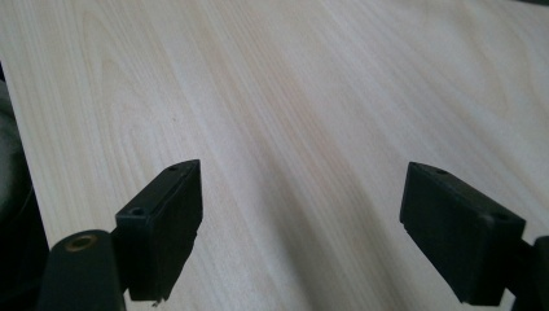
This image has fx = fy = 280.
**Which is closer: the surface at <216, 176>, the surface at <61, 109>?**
The surface at <216, 176> is nearer the lens.

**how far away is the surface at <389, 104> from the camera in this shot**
It's roughly 13.9 cm from the lens.

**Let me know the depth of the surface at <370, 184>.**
The depth is 13.4 cm.

